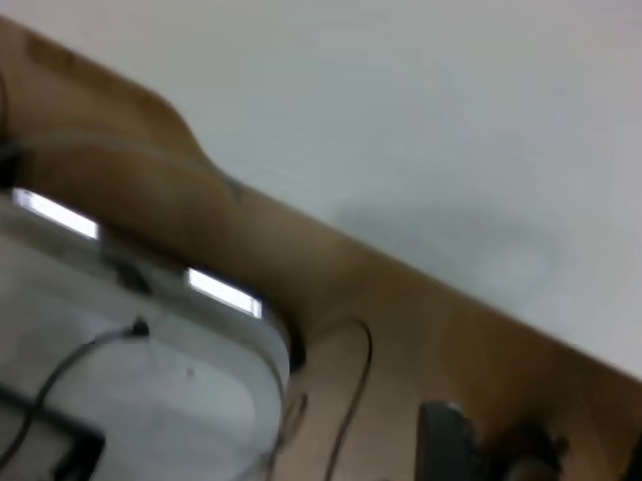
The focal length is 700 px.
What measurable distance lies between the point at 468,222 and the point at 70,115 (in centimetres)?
25.6

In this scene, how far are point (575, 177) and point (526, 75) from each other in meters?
0.069

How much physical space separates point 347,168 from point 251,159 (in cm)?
5.9

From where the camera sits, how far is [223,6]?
425mm

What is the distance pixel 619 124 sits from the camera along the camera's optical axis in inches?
16.87

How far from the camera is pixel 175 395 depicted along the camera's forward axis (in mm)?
455

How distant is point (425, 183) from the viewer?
43.3cm

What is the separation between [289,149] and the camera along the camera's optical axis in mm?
432

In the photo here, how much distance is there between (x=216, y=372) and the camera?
453 millimetres

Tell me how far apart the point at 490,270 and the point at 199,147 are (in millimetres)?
196

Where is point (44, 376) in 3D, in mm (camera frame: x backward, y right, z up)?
(-454, -180, -89)

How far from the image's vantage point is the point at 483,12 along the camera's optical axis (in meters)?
0.423

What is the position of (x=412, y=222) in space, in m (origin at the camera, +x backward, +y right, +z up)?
(-0.435, 0.056, 0.011)

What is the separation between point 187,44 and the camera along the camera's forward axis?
0.427 m
